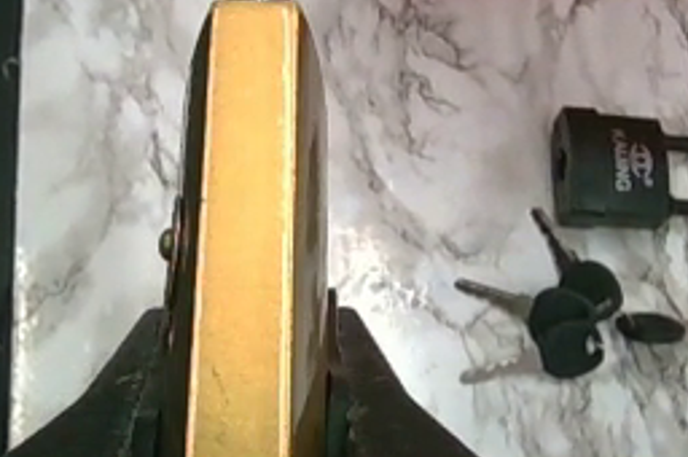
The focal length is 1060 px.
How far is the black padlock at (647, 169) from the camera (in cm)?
51.5
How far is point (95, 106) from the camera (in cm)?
52.5
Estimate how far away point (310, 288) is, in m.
0.100
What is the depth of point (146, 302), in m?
0.482
